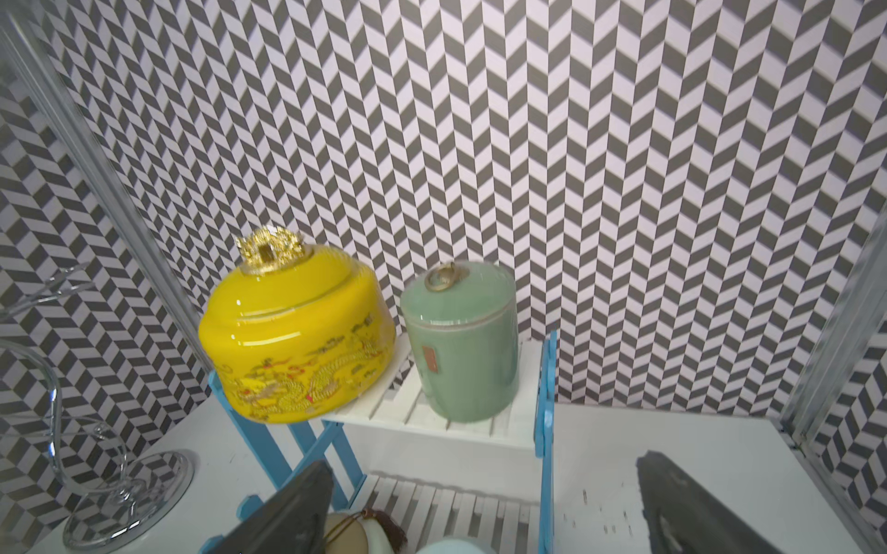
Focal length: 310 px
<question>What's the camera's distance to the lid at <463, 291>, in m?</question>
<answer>Close to 0.194 metres.</answer>
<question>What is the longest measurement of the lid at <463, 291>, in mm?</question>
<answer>I'd guess 76 millimetres.</answer>
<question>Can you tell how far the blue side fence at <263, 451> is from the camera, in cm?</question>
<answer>Its depth is about 33.3 centimetres.</answer>
